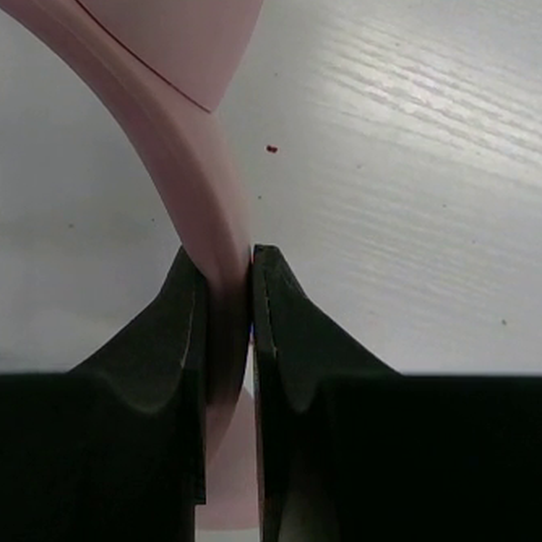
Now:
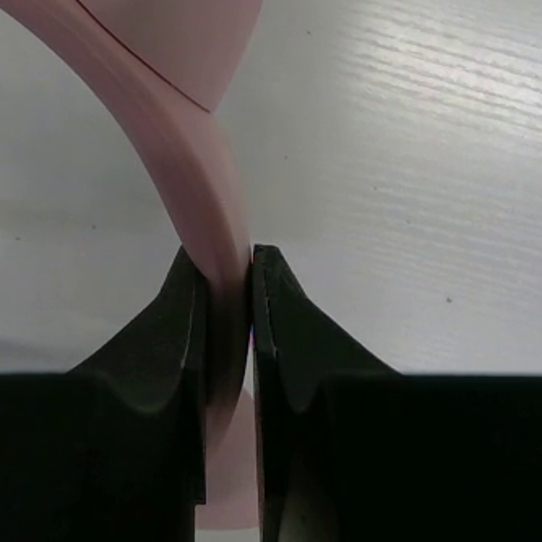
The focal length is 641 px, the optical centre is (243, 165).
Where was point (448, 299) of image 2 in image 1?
[501, 323]
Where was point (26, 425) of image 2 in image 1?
on the gripper
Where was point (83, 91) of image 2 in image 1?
hidden
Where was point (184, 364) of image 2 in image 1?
on the gripper
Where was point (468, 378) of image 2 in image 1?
on the gripper
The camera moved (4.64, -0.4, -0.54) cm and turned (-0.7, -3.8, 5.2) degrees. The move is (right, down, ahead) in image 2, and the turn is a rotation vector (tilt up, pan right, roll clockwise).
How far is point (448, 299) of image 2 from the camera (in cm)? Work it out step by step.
Match in image 1: (501, 323)
Lens distortion: small
With the camera's turn undone = (501, 323) rotated by (0.7, 3.8, -5.2) degrees = (564, 293)
Parallax in x = 564 − 448 = 116 px
Pixels from centre = 564 − 243 = 321 px
Depth = (focal length × move right − pixels from centre × move ahead) / parallax = (641 × 4.64 − 321 × (-0.54)) / 116 = (2974.24 − (-173.34)) / 116 = 3147.58 / 116 = 27.1 cm
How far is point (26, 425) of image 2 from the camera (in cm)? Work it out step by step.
Match in image 1: it moves with the camera, so can't triangulate
Estimated depth ≈ 3.5 cm
